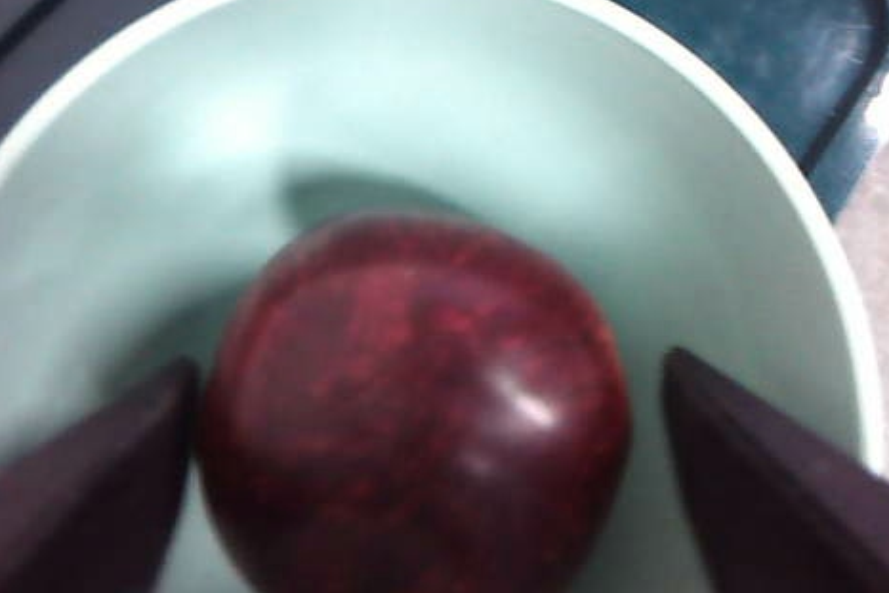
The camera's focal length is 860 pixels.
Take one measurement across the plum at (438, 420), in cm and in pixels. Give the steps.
True size ~ 5.5 cm
Endpoints: (199, 420), (630, 420)
Size in the image = 630 - 199 = 431 px
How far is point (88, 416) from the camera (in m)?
0.102
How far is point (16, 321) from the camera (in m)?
0.115
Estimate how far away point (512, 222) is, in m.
0.162
